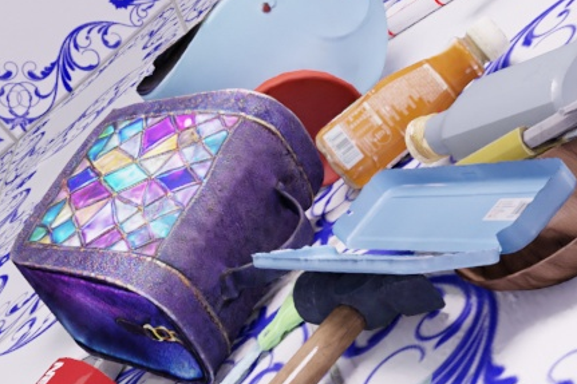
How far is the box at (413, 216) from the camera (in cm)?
73.1
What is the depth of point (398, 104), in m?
0.94
